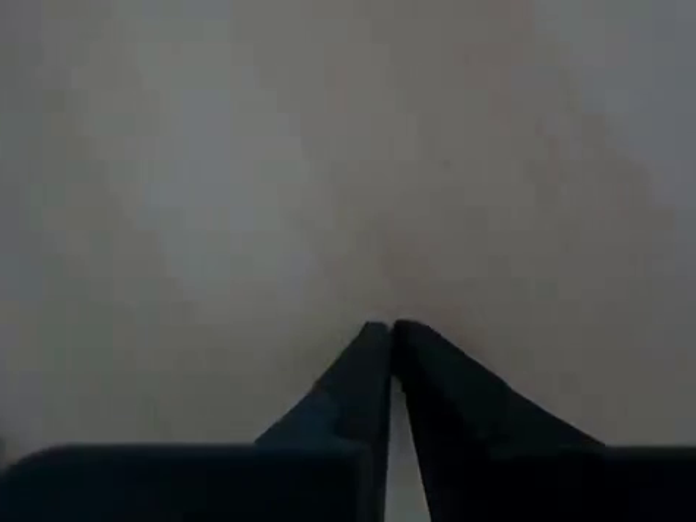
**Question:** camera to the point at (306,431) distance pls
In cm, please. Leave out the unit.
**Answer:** 6.0

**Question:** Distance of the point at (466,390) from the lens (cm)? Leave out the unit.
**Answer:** 7.2

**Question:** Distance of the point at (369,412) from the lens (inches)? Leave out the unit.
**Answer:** 2.6

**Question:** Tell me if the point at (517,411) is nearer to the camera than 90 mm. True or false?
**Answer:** true

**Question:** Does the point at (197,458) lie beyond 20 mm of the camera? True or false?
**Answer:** true

